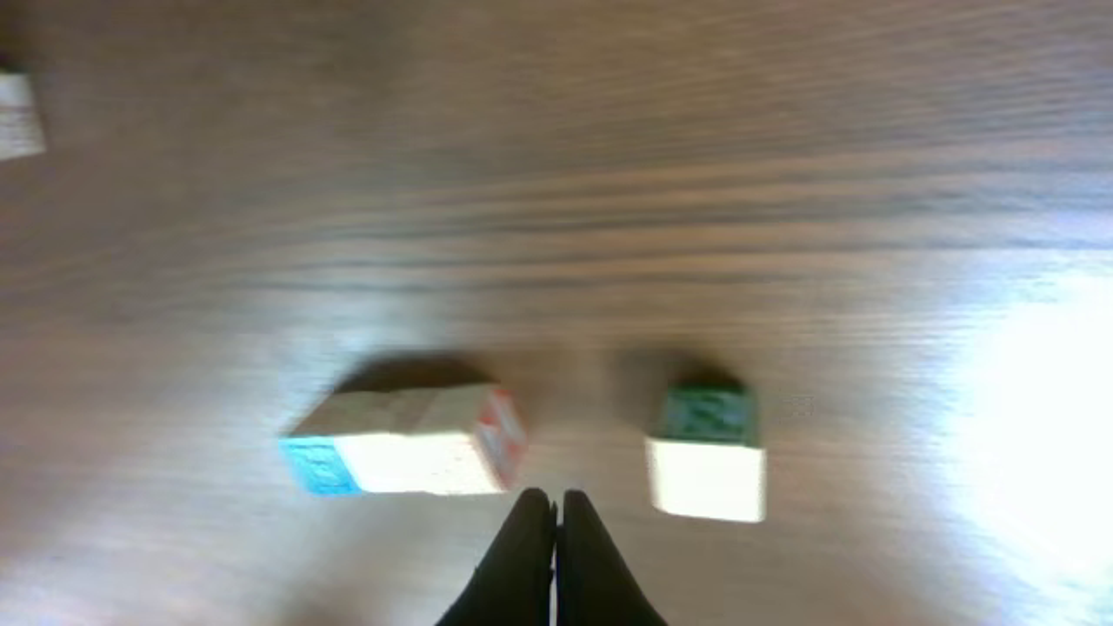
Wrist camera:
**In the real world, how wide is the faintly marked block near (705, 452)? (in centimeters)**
A gripper closing on the faintly marked block near (705, 452) needs an opening of about 3 centimeters.

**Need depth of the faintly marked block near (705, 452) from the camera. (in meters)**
Relative to the camera, the faintly marked block near (705, 452) sits at a depth of 0.17 meters.

